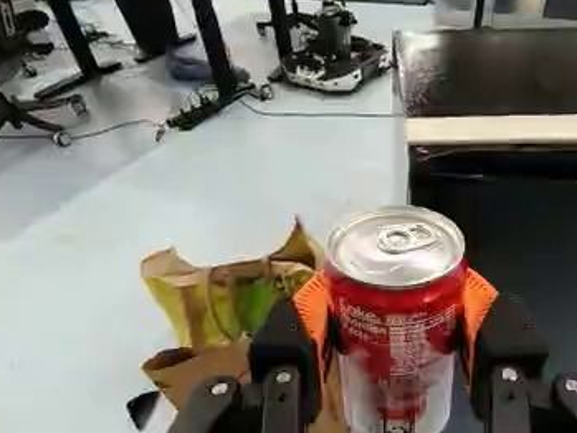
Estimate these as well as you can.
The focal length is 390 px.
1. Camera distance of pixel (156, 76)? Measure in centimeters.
Somewhere near 297.2 centimeters.
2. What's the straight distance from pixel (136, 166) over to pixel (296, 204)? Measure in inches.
roughly 33.7 inches
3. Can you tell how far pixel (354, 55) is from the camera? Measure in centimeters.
About 243.0 centimeters.
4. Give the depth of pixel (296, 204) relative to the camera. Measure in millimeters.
1630 millimeters, roughly.
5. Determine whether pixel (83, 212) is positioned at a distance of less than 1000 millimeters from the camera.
Nope.
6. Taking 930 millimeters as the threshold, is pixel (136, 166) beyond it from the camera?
Yep.
